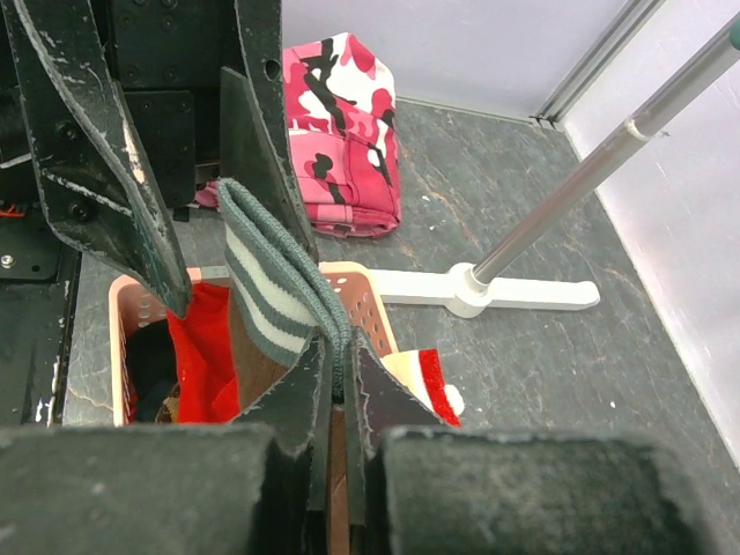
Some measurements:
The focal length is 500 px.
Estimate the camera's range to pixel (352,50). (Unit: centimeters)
Approximately 65.3 centimeters.
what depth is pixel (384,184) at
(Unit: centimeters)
About 57.8 centimeters from the camera.
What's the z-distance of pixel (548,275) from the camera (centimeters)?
65.4 centimeters or so.
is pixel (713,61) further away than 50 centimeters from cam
no
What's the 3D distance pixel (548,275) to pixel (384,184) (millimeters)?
Close to 249 millimeters.
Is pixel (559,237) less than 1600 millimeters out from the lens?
yes
